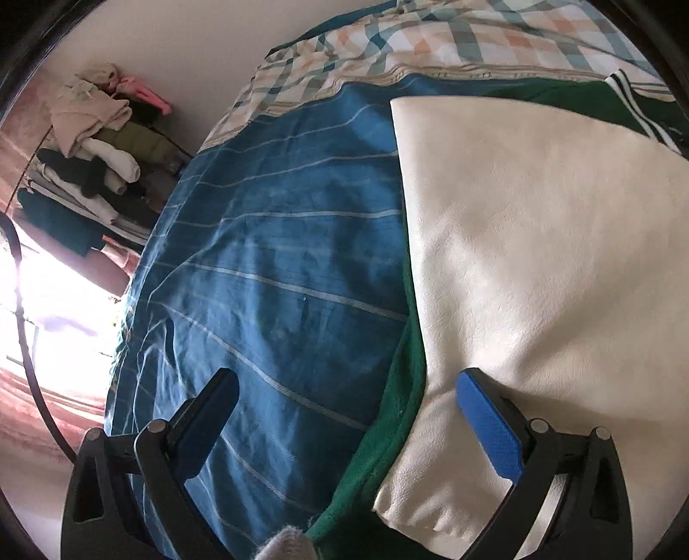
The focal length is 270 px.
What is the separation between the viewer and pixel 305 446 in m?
0.141

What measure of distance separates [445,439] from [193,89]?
1475 millimetres

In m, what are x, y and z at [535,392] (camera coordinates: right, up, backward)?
(0.074, -0.040, -0.079)

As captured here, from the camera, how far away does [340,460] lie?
12.8 centimetres

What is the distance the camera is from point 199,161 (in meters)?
0.448

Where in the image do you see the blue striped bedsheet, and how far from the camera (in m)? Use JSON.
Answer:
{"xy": [275, 258], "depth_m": 0.219}

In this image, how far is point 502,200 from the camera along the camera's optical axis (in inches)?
4.18

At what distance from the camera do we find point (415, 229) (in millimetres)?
130

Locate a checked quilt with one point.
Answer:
(430,38)

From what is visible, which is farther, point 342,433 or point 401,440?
point 342,433

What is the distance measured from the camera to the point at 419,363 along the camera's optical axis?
0.116 metres

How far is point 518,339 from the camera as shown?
0.285 ft

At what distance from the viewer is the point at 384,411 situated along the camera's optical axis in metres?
0.123

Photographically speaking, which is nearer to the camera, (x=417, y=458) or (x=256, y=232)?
(x=417, y=458)

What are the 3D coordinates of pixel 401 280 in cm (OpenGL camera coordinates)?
(3.2, 0.6, -15.5)

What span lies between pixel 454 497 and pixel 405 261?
0.131 meters

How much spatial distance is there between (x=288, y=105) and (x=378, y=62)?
15.4 cm

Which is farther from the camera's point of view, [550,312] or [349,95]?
[349,95]

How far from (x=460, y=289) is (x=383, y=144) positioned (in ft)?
0.514
